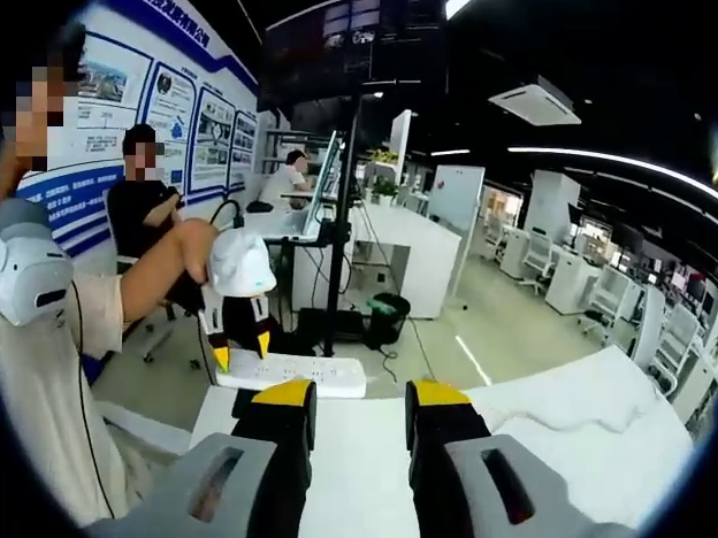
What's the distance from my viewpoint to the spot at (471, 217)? ~1902 millimetres
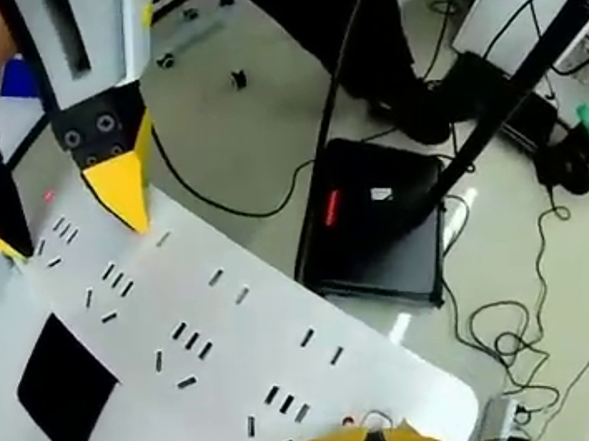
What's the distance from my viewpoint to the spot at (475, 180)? ~1042 millimetres
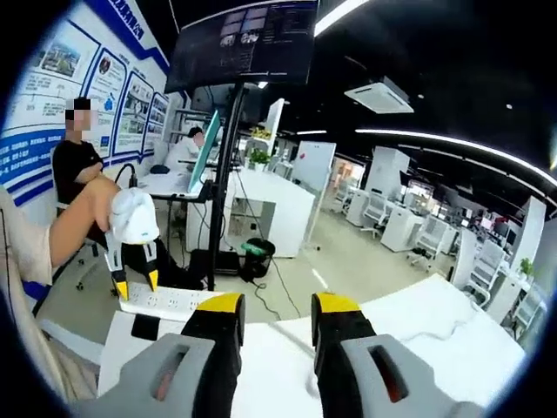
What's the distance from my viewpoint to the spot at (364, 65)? ~1777 millimetres
